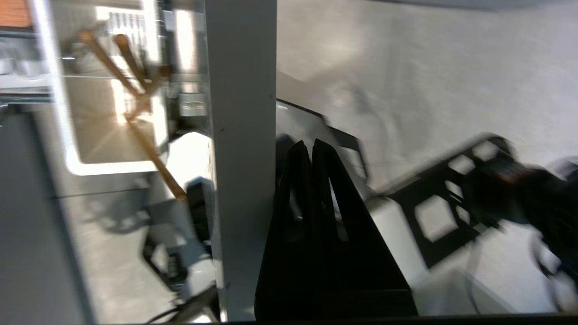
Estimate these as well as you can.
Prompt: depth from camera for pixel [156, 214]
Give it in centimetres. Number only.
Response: 59.9

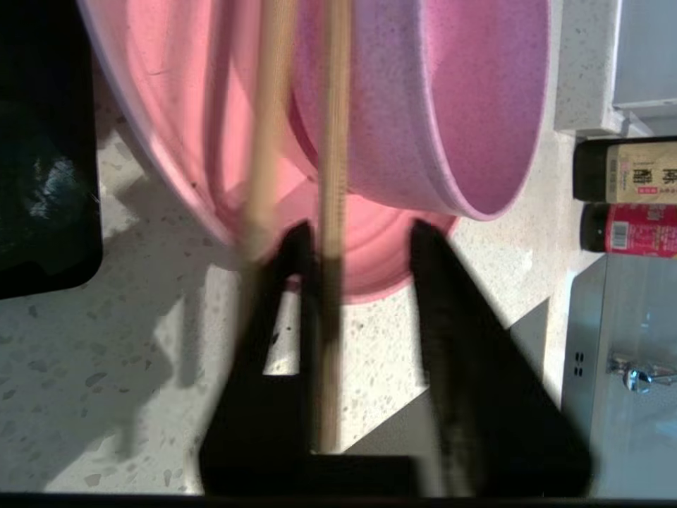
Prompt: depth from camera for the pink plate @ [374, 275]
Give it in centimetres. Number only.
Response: 17.3

